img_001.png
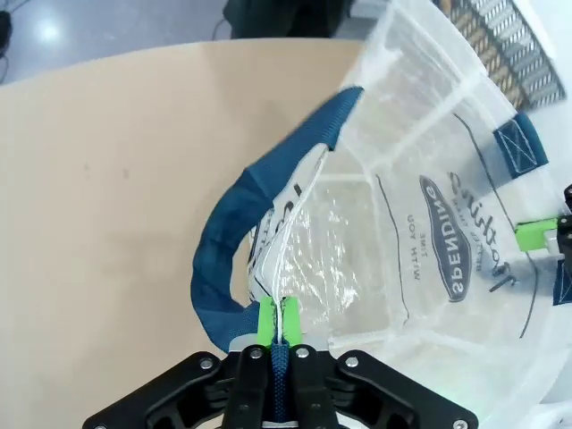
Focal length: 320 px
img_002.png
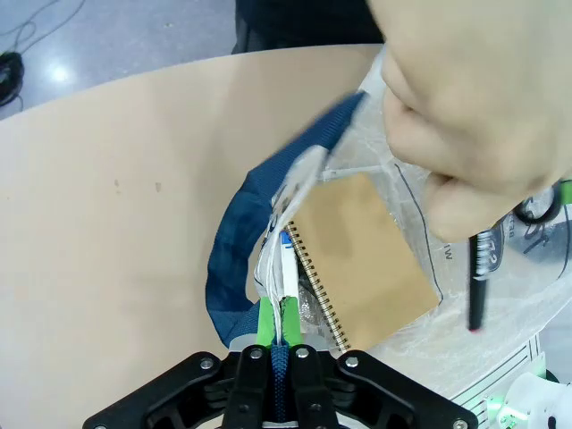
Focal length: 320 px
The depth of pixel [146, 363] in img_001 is 341 millimetres.
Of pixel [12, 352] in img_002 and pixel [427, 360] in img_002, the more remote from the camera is pixel [427, 360] in img_002.
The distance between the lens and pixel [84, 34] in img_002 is 1345 millimetres.
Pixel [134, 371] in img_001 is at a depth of 335 millimetres.
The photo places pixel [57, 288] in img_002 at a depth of 320 millimetres.
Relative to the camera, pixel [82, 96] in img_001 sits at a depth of 373 millimetres.
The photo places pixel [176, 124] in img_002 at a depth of 390 millimetres.
